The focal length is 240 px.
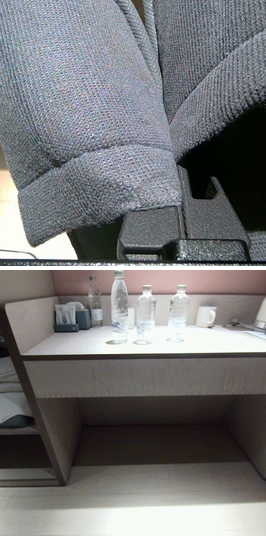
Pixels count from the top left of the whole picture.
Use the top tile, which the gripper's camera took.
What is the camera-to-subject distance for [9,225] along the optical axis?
0.750m

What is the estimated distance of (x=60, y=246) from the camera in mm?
705

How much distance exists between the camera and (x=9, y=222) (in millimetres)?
755

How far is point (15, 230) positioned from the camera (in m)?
0.738
